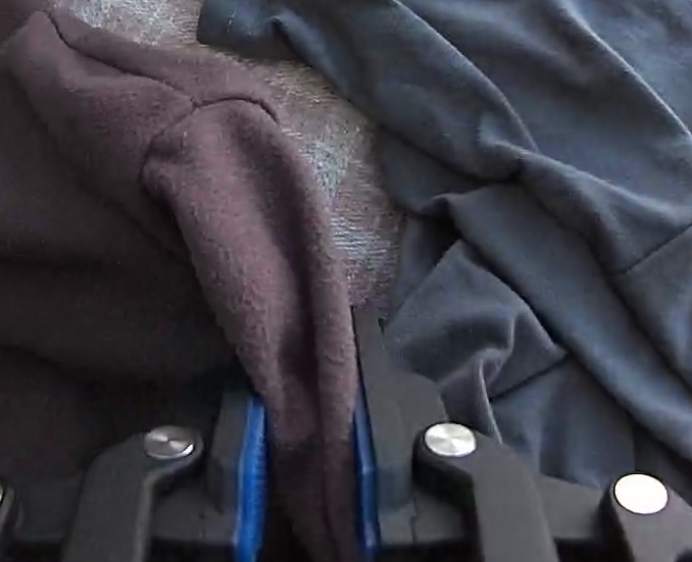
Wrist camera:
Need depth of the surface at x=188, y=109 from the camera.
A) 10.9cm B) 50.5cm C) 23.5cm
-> A
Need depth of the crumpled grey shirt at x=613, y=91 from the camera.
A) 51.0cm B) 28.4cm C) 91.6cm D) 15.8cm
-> D
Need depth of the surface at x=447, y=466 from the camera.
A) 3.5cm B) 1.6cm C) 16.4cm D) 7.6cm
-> D
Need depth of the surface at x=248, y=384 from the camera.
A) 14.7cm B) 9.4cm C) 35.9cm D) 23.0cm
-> B
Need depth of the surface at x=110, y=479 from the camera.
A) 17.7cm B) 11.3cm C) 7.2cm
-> C
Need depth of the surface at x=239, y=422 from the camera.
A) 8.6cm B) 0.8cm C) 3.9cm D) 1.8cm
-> A
